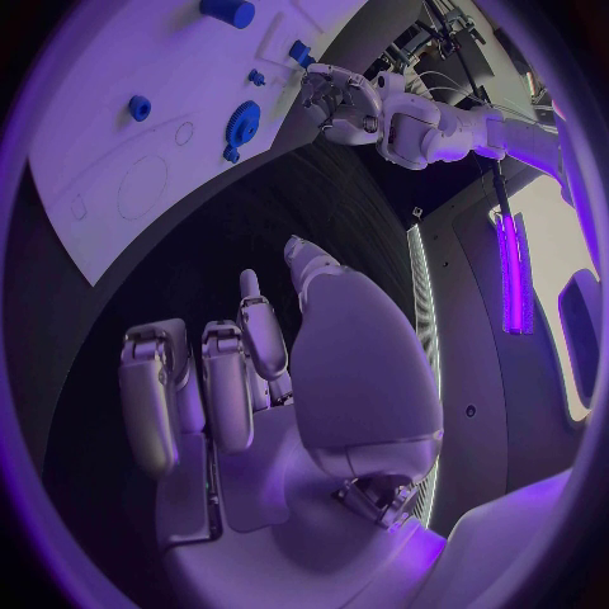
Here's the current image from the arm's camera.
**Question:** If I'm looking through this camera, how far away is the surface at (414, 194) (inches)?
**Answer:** 83.1 inches

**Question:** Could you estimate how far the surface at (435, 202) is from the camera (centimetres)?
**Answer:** 204.7 centimetres

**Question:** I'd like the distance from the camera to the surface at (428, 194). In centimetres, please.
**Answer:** 203.6 centimetres

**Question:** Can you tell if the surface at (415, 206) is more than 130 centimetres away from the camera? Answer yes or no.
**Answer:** Yes

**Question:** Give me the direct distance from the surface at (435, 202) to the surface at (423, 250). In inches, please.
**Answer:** 32.3 inches

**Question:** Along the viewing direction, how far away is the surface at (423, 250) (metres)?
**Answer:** 2.020 metres

